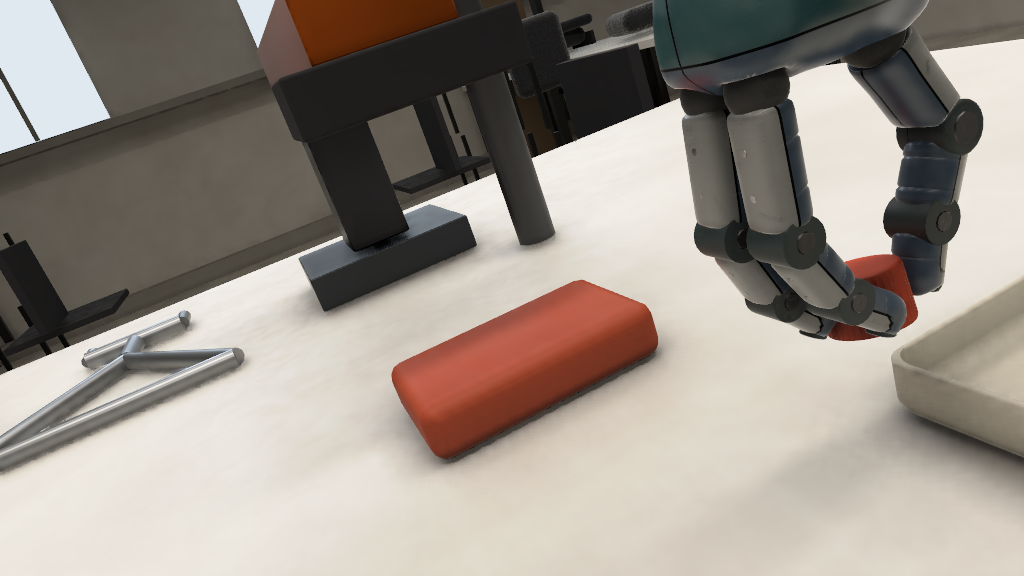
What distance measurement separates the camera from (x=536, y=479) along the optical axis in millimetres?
291

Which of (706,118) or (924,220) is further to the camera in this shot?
(924,220)

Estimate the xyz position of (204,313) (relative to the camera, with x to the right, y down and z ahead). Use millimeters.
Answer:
(-364, 30, 816)

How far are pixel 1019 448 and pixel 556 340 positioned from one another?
187 millimetres

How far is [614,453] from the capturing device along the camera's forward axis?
0.290 m

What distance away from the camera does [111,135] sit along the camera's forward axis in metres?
5.287

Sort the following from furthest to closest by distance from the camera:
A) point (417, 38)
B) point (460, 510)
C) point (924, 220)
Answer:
point (417, 38) → point (460, 510) → point (924, 220)

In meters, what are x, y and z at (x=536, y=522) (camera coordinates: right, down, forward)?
(0.009, 0.090, 0.265)

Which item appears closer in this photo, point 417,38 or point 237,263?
point 417,38

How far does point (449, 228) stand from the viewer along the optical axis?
26.18 inches

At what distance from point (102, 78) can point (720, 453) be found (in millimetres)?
6086

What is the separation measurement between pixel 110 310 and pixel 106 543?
9.898ft

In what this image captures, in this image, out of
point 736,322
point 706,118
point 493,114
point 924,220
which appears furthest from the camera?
point 493,114

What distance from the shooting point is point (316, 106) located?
1.019ft

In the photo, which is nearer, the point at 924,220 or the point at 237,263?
the point at 924,220

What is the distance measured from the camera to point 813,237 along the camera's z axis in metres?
0.184

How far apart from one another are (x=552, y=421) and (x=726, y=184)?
0.556ft

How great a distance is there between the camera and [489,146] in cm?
59.7

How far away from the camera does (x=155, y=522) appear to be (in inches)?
14.48

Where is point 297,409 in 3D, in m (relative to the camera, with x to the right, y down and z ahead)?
(-0.140, 0.079, 0.448)

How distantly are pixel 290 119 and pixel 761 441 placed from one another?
9.96 inches

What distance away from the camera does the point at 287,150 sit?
5.765m

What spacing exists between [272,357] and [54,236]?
5771mm
